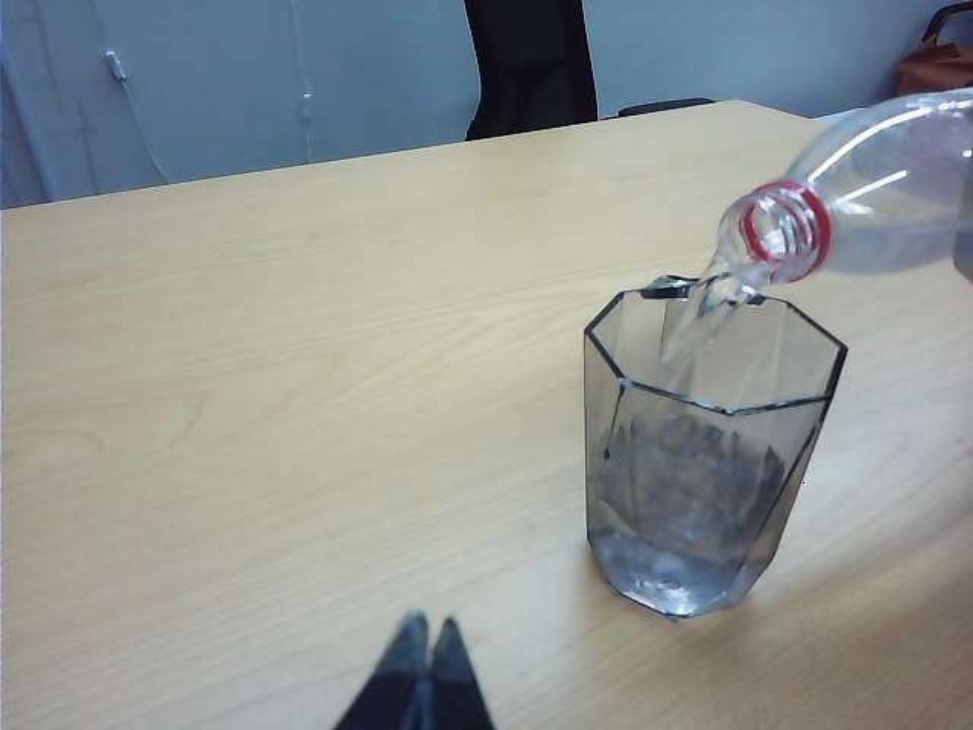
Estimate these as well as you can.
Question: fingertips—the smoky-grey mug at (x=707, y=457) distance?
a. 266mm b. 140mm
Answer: b.

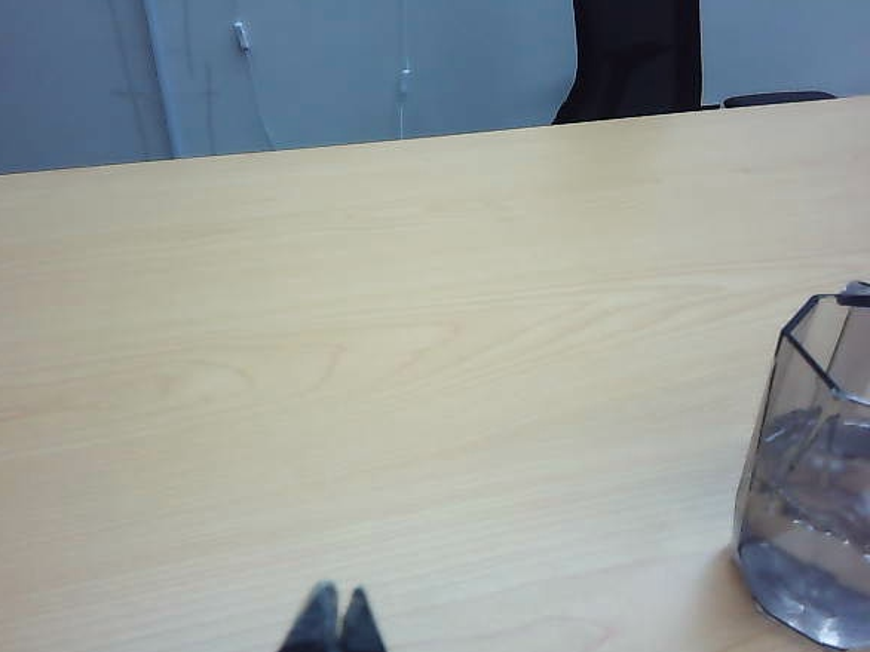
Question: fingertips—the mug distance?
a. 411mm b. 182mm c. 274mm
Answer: b.

